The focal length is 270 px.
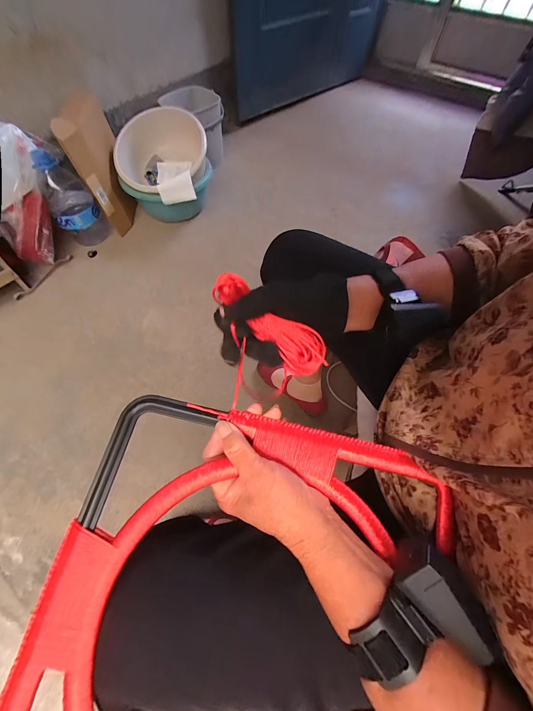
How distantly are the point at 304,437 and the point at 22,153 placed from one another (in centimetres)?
123.4

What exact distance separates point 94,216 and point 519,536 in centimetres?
133.9

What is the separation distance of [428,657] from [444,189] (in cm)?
156.7

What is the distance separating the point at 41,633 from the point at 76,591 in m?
0.031

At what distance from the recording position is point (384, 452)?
0.263m

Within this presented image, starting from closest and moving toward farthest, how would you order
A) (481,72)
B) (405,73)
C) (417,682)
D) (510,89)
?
(417,682) → (510,89) → (481,72) → (405,73)

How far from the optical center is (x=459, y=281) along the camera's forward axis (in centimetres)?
29.6

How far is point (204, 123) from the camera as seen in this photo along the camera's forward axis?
1166 mm

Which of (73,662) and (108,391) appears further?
(108,391)

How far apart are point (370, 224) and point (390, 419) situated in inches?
48.30

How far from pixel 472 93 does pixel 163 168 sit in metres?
1.424

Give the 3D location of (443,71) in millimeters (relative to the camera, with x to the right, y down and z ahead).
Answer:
(776, -1244, 1180)

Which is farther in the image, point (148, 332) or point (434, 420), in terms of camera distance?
point (148, 332)

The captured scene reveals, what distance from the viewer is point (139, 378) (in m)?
0.861

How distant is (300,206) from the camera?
117.4 cm

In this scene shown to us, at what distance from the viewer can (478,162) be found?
1.055 metres

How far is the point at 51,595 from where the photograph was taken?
8.02 inches

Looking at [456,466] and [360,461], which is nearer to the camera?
[456,466]

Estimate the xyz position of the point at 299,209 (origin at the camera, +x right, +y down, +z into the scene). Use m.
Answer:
(0.144, -0.640, 1.182)

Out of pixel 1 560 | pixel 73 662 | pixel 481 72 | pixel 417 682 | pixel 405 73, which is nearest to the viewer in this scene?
pixel 417 682

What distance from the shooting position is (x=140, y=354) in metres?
0.879

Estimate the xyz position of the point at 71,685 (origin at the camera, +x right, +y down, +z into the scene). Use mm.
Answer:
(-139, 236, 192)

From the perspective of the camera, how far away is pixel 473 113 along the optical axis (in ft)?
4.037
